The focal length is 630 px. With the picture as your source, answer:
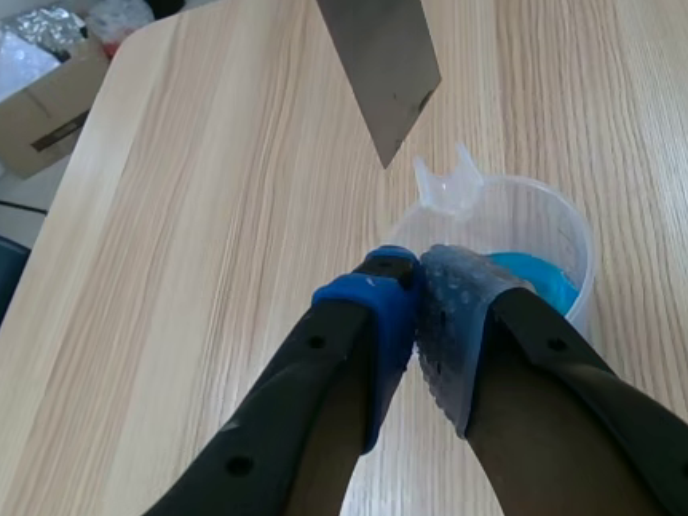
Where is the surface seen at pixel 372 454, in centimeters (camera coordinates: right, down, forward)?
(1.5, 10.1, 31.8)

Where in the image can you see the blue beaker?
[533,248]

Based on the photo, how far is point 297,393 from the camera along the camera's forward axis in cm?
7.8

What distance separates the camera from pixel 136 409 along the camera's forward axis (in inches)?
15.54

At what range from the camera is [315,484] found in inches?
2.97

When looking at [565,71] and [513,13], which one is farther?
[513,13]

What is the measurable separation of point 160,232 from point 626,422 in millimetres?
450

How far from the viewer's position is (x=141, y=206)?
0.51 metres

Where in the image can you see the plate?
(361, 7)

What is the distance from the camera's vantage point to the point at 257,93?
537 millimetres

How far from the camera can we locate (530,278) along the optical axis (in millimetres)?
301

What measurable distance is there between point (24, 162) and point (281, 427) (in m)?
2.29

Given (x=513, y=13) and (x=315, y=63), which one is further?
(x=315, y=63)

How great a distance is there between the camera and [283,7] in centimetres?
60.1

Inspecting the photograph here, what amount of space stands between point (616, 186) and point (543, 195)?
11.4cm

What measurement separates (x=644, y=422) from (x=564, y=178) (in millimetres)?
321

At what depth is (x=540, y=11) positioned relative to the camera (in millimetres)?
460

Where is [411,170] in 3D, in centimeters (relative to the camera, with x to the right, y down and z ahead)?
(4.5, -5.8, 42.1)

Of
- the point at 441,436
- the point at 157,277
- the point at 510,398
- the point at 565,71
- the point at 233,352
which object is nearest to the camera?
the point at 510,398
